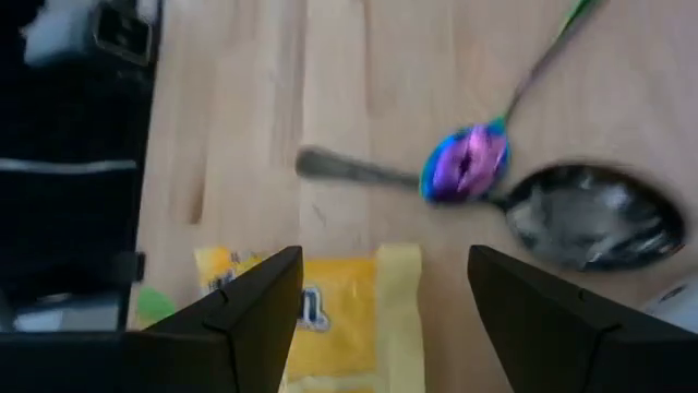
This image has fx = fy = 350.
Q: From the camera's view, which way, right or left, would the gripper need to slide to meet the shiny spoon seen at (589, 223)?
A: Right
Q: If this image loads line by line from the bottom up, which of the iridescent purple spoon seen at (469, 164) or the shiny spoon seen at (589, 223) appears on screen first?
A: The shiny spoon
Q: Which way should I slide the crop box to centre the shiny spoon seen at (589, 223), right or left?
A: Right
